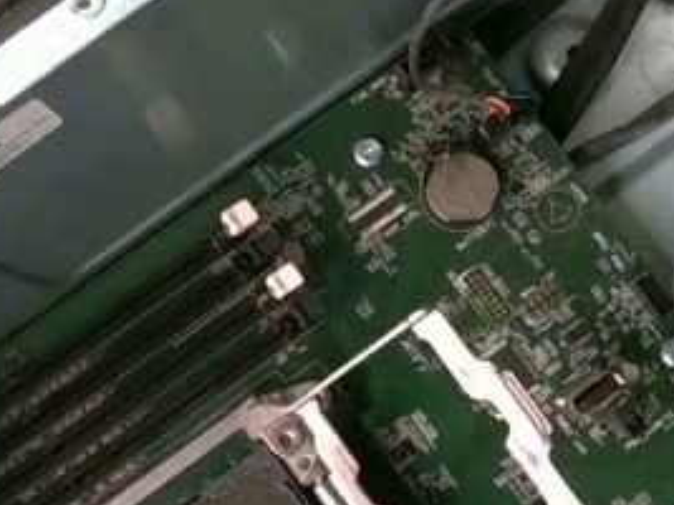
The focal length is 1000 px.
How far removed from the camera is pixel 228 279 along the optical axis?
0.900 feet

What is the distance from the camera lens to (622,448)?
0.272 metres

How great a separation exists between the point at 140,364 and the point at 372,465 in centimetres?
7.0

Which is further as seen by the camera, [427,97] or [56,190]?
[427,97]

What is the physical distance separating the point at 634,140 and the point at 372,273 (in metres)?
0.089

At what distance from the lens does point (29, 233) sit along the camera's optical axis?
220 mm

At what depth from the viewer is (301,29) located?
0.217 metres

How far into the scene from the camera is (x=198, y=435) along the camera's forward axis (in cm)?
27.2

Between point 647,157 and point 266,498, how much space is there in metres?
0.147

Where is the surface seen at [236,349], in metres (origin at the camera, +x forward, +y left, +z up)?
(0.274, 0.028, -0.027)

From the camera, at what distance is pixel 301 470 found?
0.877 feet

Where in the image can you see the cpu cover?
(503, 410)

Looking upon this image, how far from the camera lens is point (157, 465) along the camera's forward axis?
0.271 meters

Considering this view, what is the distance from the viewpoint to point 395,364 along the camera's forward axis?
275mm

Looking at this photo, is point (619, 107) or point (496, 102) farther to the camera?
point (619, 107)

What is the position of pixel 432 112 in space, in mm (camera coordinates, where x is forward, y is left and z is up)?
(283, -27, 39)

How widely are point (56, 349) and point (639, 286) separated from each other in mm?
162

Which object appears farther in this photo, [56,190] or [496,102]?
[496,102]
